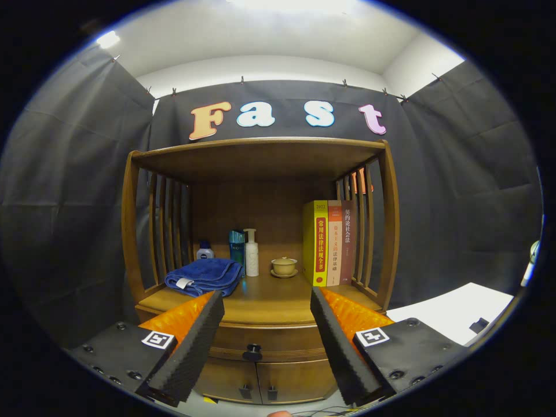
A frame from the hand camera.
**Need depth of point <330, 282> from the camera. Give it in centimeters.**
49.6

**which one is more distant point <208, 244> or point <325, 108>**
point <325, 108>

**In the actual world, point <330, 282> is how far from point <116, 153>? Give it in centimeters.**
122.8

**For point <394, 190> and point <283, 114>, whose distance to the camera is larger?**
point <283, 114>

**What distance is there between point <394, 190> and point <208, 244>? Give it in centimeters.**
61.3

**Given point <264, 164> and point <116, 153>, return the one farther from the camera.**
point <116, 153>

